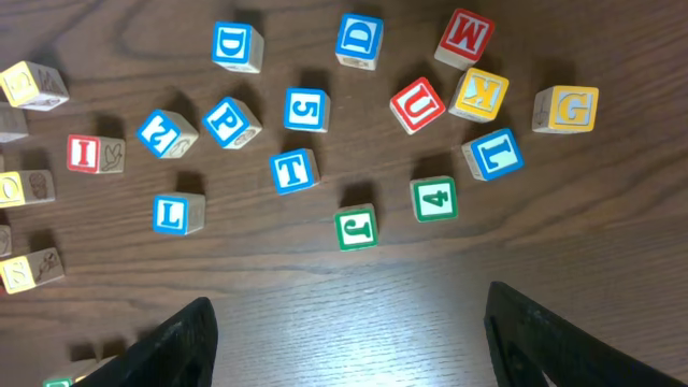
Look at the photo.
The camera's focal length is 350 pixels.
How broad is the green-lettered cube at (433,191)?
Answer: 3.1 cm
depth of the green-lettered cube at (433,191)
Answer: 25.9 cm
